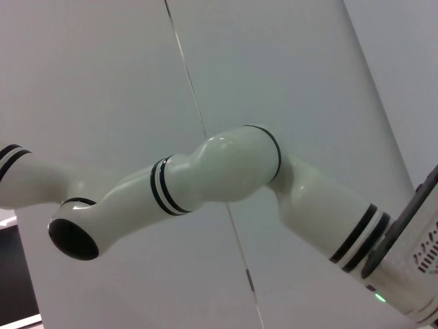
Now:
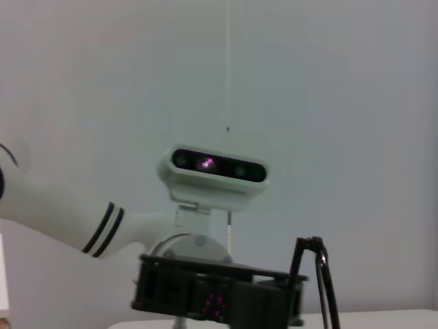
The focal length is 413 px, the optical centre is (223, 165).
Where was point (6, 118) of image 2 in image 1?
[45, 247]
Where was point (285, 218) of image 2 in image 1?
[304, 267]
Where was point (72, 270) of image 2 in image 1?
out of view
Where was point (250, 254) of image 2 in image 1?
[285, 310]
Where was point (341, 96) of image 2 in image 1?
[316, 152]
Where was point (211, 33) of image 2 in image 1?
[199, 132]
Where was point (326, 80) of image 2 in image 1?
[299, 143]
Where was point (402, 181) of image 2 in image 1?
[391, 207]
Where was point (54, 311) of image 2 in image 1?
out of view
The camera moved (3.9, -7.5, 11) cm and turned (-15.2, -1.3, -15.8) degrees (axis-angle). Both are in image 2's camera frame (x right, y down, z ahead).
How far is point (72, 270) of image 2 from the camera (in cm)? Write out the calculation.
In image 1: out of view, so can't triangulate
Estimated depth ≈ 73.3 cm
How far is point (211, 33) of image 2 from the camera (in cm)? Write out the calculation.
In image 1: (199, 132)
Lens distortion: small
With the camera's turn undone = (199, 132) rotated by (15.2, 1.3, 15.8) degrees = (233, 14)
Shift in x = 233 - 211 = 22 px
Pixels from centre = 233 - 223 = 10 px
Depth = (focal length · move right - pixels from centre · move ahead) / shift = (413 · 3.9 - 10 · 11) / 22 = (1610.7 - 110) / 22 = 1500.7 / 22 = 68.2 cm
